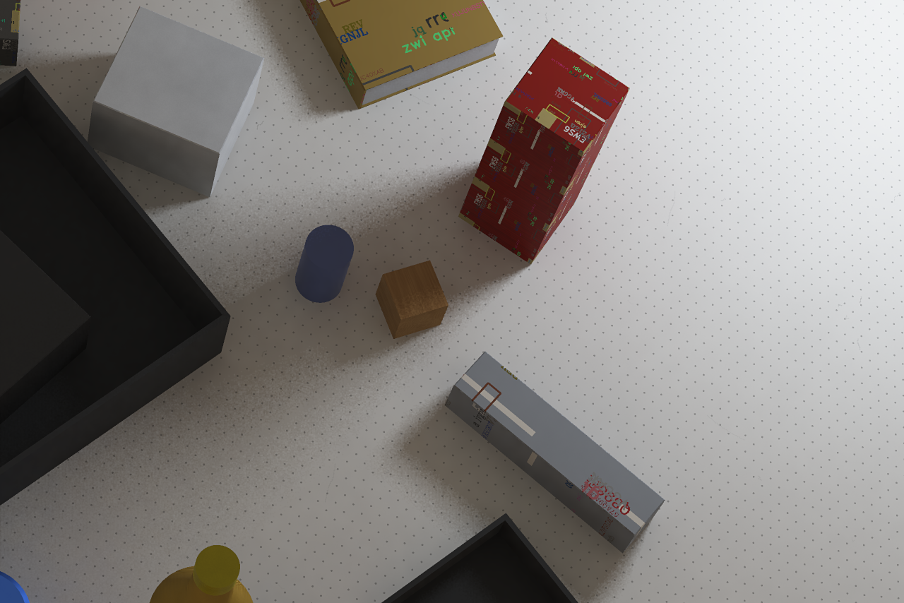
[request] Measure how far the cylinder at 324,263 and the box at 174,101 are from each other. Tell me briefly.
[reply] About 0.17 metres.
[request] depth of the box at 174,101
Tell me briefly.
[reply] 2.43 metres from the camera.
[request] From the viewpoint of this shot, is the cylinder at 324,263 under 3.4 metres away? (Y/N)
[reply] Y
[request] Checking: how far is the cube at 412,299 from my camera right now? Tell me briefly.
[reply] Depth: 2.45 metres.
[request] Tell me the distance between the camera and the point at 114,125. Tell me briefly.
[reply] Depth: 2.44 metres.
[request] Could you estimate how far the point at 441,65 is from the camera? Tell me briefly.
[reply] Around 2.56 metres.
